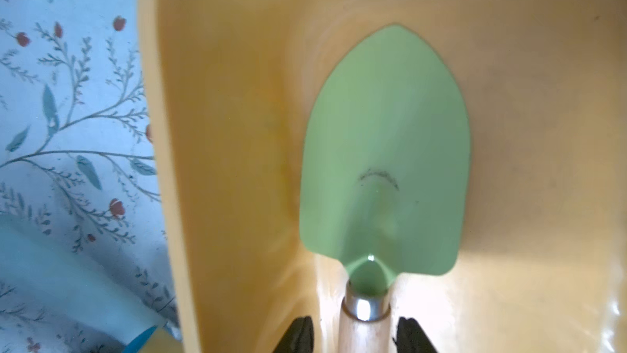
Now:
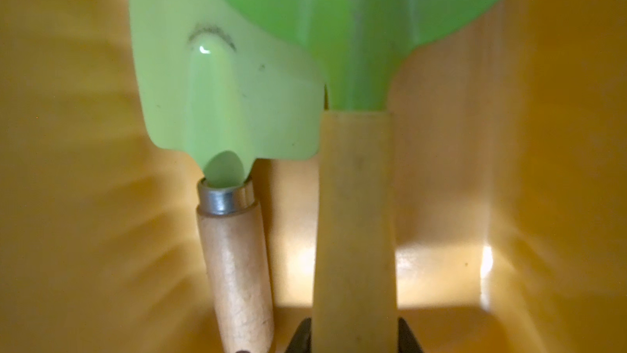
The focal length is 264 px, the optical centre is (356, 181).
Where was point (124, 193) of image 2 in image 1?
[282, 291]
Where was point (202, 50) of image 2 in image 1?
[369, 187]
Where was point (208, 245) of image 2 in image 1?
[347, 342]
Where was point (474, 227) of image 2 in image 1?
[588, 347]
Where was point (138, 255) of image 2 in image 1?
hidden
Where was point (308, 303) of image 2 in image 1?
out of view
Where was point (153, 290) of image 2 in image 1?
out of view
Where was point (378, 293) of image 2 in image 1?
out of view
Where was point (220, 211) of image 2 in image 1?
[365, 316]
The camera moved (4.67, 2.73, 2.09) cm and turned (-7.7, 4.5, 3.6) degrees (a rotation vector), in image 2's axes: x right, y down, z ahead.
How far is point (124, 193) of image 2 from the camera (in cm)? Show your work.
Same point in image 1: (282, 291)
Lens distortion: small, but non-square pixels can throw off triangulation
Estimated depth: about 9.8 cm
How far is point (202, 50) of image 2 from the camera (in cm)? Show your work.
Same point in image 1: (369, 187)
Lens distortion: small, but non-square pixels can throw off triangulation
Estimated depth: about 8.6 cm
